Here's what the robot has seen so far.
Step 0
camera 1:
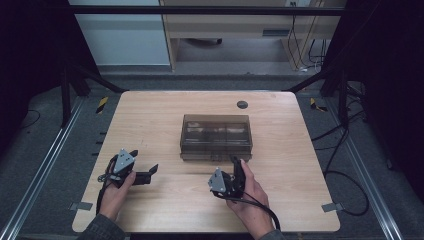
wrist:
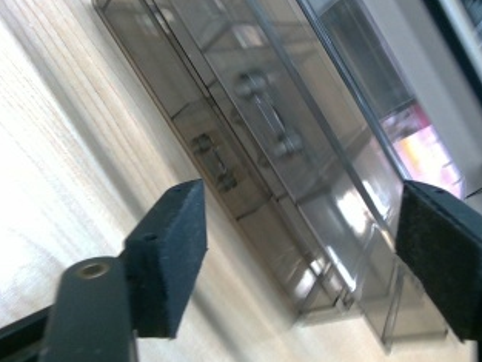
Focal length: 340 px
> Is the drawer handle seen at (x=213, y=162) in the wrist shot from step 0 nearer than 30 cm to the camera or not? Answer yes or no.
Yes
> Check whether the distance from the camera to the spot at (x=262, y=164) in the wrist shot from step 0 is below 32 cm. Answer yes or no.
Yes
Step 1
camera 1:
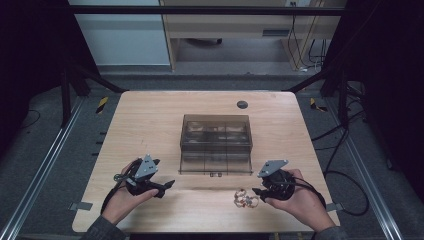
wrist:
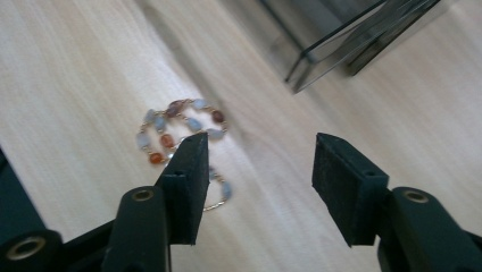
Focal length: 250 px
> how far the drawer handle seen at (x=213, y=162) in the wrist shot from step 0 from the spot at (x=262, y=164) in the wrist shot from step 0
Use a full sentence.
As the crow flies, the drawer handle seen at (x=213, y=162) in the wrist shot from step 0 to the spot at (x=262, y=164) in the wrist shot from step 0 is 2.9 cm.
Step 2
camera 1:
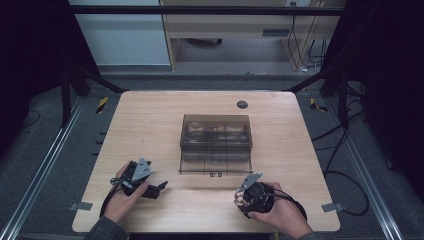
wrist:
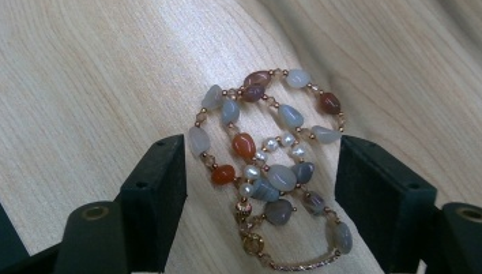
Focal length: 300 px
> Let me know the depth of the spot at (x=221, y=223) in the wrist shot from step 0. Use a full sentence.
The distance between the lens and the spot at (x=221, y=223) in the wrist shot from step 0 is 20.4 cm.
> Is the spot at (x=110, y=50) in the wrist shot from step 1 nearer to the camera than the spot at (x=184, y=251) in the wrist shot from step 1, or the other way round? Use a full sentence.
In the comparison between the spot at (x=184, y=251) in the wrist shot from step 1 and the spot at (x=110, y=50) in the wrist shot from step 1, the closer to the camera is the spot at (x=184, y=251) in the wrist shot from step 1.
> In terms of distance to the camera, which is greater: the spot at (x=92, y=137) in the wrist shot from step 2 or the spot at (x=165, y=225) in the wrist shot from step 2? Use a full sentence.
Of the spot at (x=92, y=137) in the wrist shot from step 2 and the spot at (x=165, y=225) in the wrist shot from step 2, the more remote from the camera is the spot at (x=92, y=137) in the wrist shot from step 2.
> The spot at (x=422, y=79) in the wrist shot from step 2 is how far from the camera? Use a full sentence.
By my estimate, the spot at (x=422, y=79) in the wrist shot from step 2 is 12.5 cm from the camera.
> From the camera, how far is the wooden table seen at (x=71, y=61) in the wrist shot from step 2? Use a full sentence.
The wooden table seen at (x=71, y=61) in the wrist shot from step 2 appears at a camera distance of 11.5 cm.
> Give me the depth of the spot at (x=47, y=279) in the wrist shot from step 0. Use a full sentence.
In camera coordinates, the spot at (x=47, y=279) in the wrist shot from step 0 has a depth of 13.6 cm.
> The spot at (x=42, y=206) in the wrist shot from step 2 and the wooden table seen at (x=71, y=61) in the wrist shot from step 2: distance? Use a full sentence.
The vector from the spot at (x=42, y=206) in the wrist shot from step 2 to the wooden table seen at (x=71, y=61) in the wrist shot from step 2 has a length of 5.6 cm.
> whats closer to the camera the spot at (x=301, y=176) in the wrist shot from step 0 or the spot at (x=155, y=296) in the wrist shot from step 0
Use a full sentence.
Looking at the spot at (x=301, y=176) in the wrist shot from step 0 and the spot at (x=155, y=296) in the wrist shot from step 0, what sits nearer the lens is the spot at (x=155, y=296) in the wrist shot from step 0.
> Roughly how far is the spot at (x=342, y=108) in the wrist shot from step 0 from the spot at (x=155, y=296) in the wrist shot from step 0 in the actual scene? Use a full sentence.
A string stretched from the spot at (x=342, y=108) in the wrist shot from step 0 to the spot at (x=155, y=296) in the wrist shot from step 0 would measure 11.4 cm.
